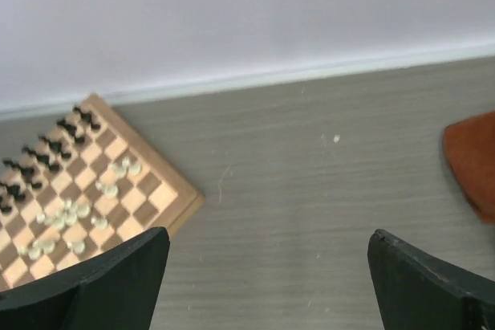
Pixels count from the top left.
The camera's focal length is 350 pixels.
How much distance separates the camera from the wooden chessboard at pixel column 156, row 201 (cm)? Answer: approximately 47.3 cm
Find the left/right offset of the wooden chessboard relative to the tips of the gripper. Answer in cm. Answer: 15.3 cm left
